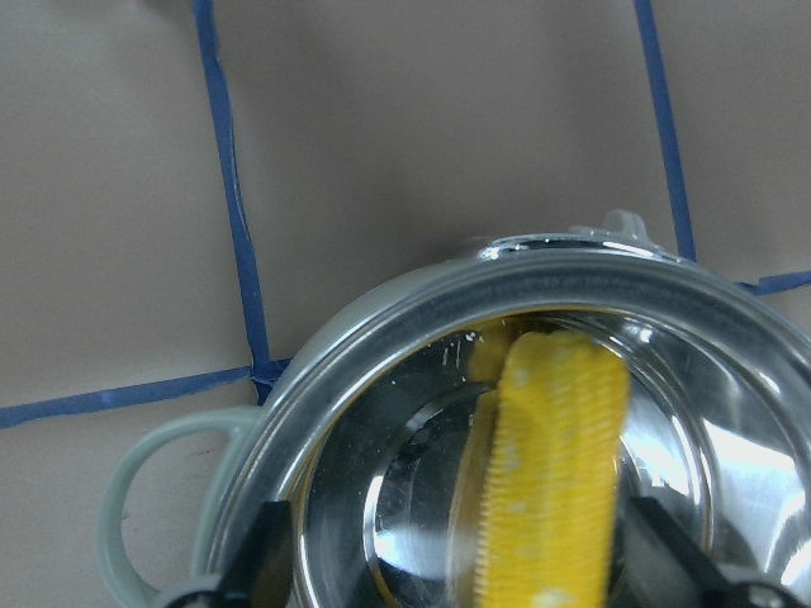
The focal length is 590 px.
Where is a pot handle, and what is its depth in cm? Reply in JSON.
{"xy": [131, 589], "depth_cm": 18.4}
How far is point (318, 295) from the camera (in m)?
0.31
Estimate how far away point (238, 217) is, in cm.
30.7
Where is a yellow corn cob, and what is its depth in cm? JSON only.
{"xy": [550, 487], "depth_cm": 23.1}
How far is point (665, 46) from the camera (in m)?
0.33
